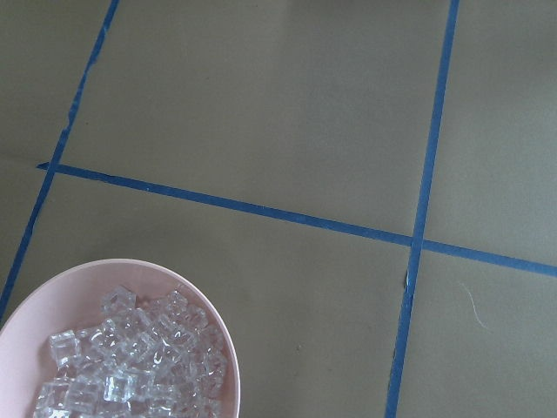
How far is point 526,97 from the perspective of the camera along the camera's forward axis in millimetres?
437

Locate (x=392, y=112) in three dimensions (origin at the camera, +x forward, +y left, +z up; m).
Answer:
(0.442, -0.123, 0.104)

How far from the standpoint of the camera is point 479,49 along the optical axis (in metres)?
0.454

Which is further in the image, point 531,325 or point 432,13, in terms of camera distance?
point 432,13

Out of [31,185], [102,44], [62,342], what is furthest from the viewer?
[102,44]

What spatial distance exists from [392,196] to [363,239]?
2.19 inches

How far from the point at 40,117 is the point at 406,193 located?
16.58 inches

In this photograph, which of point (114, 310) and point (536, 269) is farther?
point (536, 269)

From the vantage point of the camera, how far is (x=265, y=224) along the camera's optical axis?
421 millimetres

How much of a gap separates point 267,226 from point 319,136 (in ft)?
0.377

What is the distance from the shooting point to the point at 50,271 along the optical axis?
421 millimetres

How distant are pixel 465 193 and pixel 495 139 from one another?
2.76 inches

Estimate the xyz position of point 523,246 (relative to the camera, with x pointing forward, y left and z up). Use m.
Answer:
(0.402, -0.244, -0.038)

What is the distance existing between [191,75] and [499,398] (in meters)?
0.459

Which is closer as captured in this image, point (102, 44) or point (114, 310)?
point (114, 310)

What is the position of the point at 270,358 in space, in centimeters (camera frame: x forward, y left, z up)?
(39.0, 0.9, -14.6)

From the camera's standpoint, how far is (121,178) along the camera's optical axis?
1.448 ft

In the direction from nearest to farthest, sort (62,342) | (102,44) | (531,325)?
1. (62,342)
2. (531,325)
3. (102,44)

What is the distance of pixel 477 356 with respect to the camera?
0.381 m

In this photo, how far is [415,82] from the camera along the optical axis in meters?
0.449

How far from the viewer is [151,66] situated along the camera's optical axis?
0.471 metres

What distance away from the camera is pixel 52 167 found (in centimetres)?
44.9

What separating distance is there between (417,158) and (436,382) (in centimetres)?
22.3
